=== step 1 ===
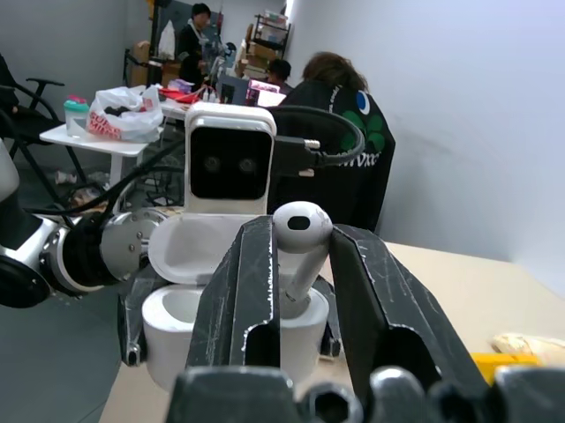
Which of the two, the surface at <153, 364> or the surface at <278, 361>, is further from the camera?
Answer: The surface at <153, 364>.
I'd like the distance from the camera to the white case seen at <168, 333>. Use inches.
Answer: 3.9 in.
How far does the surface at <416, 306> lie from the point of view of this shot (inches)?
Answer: 2.5 in.
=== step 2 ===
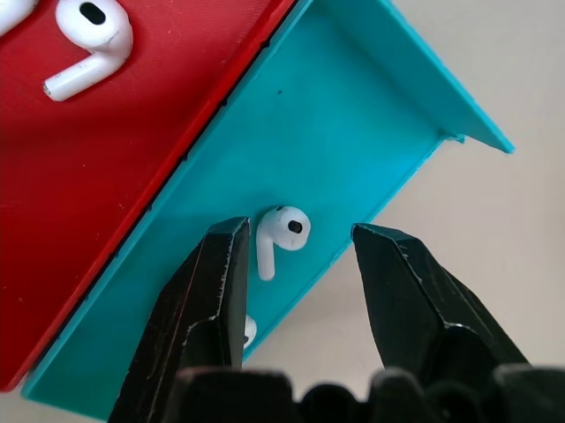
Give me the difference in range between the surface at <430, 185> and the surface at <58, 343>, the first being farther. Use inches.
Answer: 1.5 in.
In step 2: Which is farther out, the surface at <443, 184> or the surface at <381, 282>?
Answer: The surface at <443, 184>.
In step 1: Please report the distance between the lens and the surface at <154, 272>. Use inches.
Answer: 5.4 in.
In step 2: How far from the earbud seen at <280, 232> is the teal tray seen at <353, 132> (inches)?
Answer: 1.7 in.
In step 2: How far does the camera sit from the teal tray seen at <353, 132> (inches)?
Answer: 4.7 in.
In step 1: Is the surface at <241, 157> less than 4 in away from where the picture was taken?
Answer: Nope.
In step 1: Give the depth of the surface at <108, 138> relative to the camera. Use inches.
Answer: 54.4 in.
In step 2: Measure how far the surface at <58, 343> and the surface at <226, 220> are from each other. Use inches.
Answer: 2.4 in.
